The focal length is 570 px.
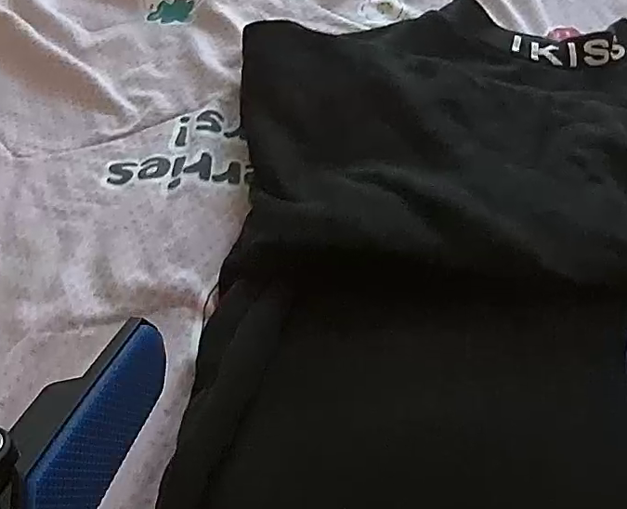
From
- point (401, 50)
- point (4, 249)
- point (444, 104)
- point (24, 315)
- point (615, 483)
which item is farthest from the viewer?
point (401, 50)

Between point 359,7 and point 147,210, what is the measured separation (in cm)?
22.0

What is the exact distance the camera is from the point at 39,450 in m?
0.078

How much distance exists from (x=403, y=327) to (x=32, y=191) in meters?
0.201

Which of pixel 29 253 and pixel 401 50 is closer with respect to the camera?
pixel 29 253

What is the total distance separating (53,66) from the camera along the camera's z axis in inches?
12.88

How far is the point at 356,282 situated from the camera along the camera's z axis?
0.235 metres

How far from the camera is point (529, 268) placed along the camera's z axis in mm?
232

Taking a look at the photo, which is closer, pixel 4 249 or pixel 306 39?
pixel 4 249

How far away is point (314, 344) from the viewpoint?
8.66 inches

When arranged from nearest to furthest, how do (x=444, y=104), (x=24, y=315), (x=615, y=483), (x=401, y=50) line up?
1. (x=615, y=483)
2. (x=24, y=315)
3. (x=444, y=104)
4. (x=401, y=50)

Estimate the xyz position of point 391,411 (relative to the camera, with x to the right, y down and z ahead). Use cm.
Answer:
(2.7, 5.8, 20.3)

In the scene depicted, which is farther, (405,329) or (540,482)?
(405,329)

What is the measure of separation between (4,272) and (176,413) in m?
0.113

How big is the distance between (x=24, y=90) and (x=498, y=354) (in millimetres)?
311

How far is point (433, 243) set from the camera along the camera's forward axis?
23.3cm

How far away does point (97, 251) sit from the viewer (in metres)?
0.252

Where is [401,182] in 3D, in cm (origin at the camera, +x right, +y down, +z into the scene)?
(3.8, -3.1, 24.7)

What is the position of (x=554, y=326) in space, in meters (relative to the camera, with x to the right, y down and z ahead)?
(0.100, 0.033, 0.226)

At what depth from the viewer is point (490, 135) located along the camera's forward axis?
0.280 meters

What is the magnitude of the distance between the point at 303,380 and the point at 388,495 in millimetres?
53

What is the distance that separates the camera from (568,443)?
0.644 feet

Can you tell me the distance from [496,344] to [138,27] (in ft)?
1.014
